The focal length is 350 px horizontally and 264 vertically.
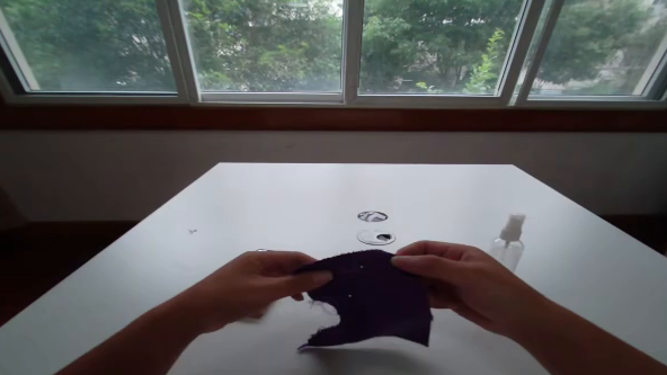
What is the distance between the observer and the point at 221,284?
0.28 metres

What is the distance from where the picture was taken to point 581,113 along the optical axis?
1781mm

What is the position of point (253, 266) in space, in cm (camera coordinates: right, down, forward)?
(-7.2, 9.4, 30.5)

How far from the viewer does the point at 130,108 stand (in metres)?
1.81

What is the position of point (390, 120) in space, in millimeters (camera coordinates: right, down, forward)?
(305, -463, 1975)

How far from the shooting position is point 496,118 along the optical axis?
1908 millimetres

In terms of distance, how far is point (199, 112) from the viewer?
1.82m

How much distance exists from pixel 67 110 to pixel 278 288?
2.02 m

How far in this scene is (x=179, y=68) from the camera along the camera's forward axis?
1566 mm

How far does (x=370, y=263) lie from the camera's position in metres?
0.31

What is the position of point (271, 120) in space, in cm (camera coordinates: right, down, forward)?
(-33.0, -46.6, 198.4)

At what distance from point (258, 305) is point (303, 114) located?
176.8cm

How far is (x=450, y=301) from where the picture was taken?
11.04 inches

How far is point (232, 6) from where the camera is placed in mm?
6693
